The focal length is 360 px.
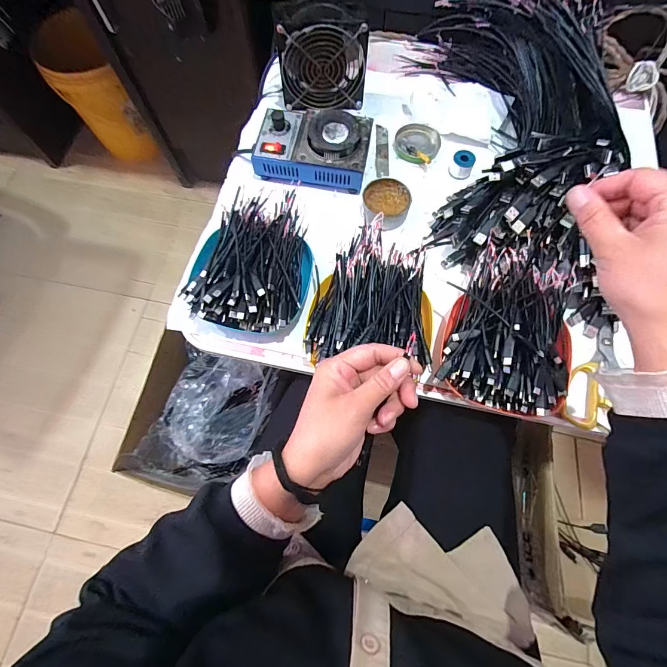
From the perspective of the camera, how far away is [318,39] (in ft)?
1.595

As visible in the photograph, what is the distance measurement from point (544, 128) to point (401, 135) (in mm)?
188

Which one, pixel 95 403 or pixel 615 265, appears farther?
pixel 95 403

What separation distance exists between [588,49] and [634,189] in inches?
16.69

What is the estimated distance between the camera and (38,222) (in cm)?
118.5

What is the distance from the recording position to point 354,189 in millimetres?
500

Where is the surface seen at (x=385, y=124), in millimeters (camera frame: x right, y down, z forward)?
(79, -320, 554)

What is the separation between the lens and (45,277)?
1130 mm

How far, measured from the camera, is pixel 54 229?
1172 mm

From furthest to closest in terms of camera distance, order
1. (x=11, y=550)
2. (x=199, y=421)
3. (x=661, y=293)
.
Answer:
(x=11, y=550), (x=199, y=421), (x=661, y=293)

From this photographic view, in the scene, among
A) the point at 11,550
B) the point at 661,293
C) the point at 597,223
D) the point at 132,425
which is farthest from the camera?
the point at 11,550

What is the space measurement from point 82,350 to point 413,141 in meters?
0.953

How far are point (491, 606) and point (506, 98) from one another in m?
0.667

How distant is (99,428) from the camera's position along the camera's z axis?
0.928 meters

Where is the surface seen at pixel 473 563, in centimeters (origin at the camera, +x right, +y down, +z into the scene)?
(15.1, 24.8, 39.0)

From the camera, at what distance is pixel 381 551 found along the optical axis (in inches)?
16.45

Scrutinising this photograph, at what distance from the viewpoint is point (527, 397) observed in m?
0.358

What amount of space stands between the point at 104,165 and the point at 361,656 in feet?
4.955

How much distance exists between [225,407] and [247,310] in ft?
1.020

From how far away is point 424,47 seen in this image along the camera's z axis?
602 millimetres

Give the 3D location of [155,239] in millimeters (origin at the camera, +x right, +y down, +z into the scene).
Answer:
(-559, -294, 1138)

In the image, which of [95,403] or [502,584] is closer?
[502,584]

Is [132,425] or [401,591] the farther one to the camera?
[132,425]
